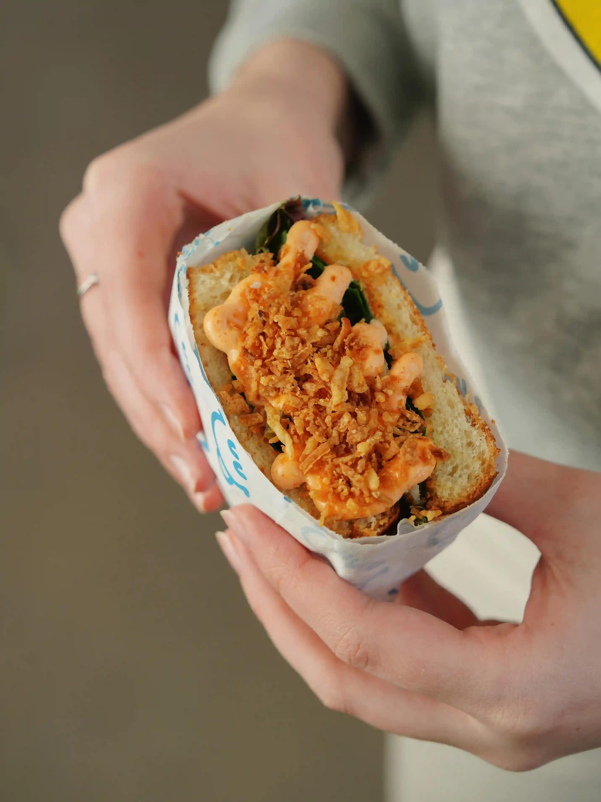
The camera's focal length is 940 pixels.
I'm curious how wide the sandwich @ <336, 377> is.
6.9 cm
